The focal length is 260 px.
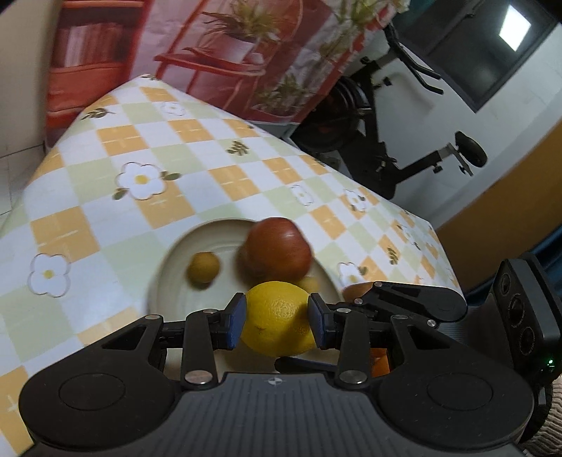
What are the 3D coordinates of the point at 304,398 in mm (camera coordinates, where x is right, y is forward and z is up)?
(7, 53, -38)

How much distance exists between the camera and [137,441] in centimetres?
3.5

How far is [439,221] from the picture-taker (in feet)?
4.63

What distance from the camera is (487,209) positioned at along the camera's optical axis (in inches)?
31.02

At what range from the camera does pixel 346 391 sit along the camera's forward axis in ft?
0.18

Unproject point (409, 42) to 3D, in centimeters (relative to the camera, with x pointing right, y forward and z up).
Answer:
(88.2, 120.1, 128.3)

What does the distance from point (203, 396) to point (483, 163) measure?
1379 millimetres

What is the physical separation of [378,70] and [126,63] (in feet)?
4.04

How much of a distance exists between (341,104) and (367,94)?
0.511 ft

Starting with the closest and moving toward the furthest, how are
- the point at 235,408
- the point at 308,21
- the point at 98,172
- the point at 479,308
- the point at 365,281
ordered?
the point at 235,408 → the point at 479,308 → the point at 98,172 → the point at 365,281 → the point at 308,21

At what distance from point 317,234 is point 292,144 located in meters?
1.18

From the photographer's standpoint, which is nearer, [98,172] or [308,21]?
[98,172]

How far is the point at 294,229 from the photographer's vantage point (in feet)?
0.78

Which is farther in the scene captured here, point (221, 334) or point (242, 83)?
point (242, 83)

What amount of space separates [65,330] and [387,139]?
1696 millimetres

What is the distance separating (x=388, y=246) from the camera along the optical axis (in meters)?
0.47

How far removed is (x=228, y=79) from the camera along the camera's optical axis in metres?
0.76

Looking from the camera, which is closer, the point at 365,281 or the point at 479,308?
the point at 479,308

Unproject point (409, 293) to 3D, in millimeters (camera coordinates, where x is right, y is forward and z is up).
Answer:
(115, 202, -48)

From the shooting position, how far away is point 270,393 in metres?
0.06

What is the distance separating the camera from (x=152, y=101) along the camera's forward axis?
13.19 inches

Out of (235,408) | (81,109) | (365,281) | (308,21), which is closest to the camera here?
(235,408)

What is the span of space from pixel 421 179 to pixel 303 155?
126.7 cm
